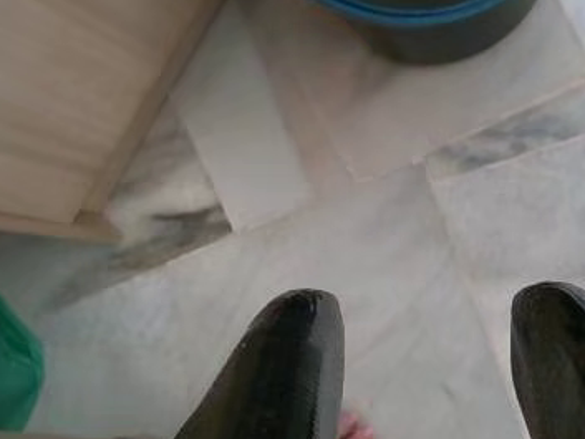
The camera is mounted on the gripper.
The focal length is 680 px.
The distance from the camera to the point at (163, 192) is eighty-six centimetres.
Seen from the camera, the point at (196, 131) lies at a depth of eighty-five centimetres.
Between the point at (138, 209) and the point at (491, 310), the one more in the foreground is the point at (491, 310).
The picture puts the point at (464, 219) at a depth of sixty-nine centimetres.
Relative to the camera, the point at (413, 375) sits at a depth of sixty-nine centimetres.
